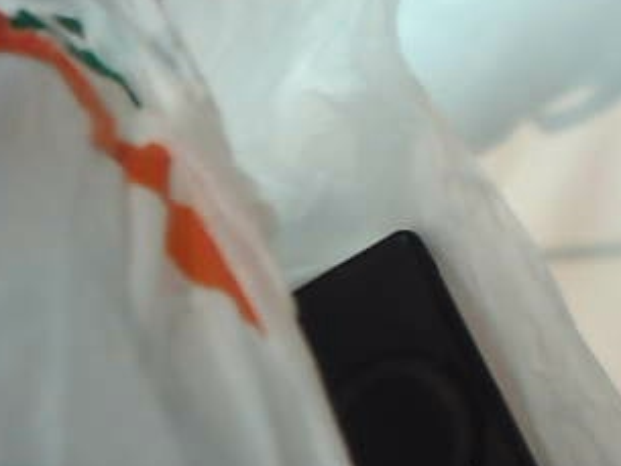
The offset in depth of the point at (605,37) relative to the power bank near (440,454) is 4.9 cm.
The vector from the point at (507,403) to the power bank near (440,454) has a length of 2.8 cm.
The point at (361,171) lies at roughly 35.0 cm from the camera.
The distance from the camera to the point at (507,403) comes out to 30.0 cm.
